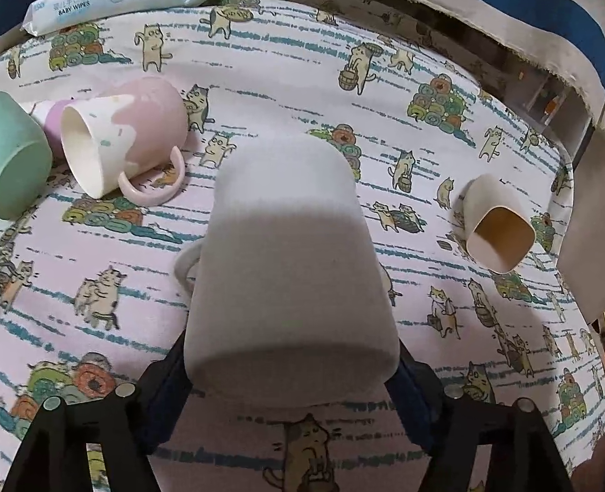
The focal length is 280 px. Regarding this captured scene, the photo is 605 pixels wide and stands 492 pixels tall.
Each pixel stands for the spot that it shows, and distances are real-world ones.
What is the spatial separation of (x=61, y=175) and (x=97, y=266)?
14.5 cm

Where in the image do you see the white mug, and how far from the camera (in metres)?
[288,256], 0.089 metres

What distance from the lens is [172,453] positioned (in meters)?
0.09

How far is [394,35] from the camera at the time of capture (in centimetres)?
28.0

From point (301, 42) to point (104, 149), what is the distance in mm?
188

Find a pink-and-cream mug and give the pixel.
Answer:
(124, 131)

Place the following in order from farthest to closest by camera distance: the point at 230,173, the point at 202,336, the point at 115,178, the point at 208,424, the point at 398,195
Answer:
1. the point at 398,195
2. the point at 115,178
3. the point at 230,173
4. the point at 208,424
5. the point at 202,336

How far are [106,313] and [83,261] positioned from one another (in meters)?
0.05

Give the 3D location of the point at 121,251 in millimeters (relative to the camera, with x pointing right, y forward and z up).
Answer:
(-118, 155, -3)

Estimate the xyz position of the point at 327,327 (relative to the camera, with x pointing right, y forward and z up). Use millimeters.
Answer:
(7, 76, -23)

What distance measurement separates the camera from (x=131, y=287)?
5.50 inches

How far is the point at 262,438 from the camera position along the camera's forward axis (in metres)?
0.10

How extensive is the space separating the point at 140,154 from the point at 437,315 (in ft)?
0.82

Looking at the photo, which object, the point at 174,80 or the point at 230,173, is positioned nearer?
the point at 230,173

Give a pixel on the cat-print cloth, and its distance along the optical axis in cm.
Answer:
(379, 479), 9.6 cm

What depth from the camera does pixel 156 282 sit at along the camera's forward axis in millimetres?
147

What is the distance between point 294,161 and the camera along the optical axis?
0.398 ft

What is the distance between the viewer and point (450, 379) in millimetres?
145

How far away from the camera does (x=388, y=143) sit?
0.943ft

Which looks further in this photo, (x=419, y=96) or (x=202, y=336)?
(x=419, y=96)
